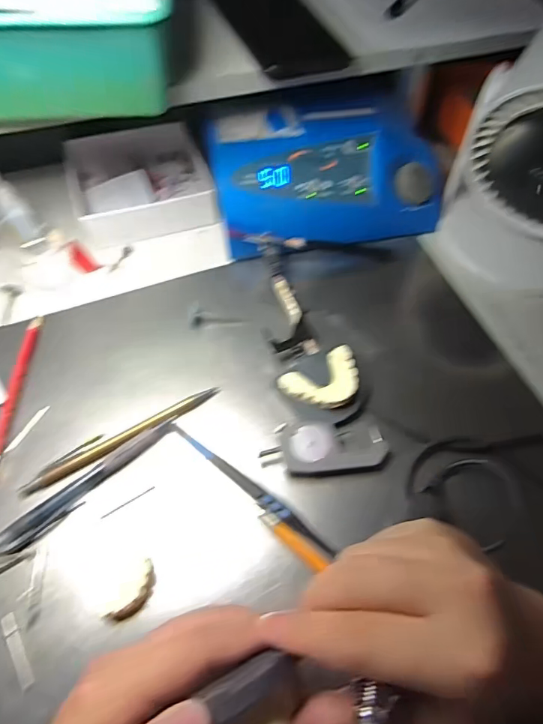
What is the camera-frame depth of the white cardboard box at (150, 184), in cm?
45.8
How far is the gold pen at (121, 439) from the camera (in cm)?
32.8
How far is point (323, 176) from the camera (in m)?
0.404
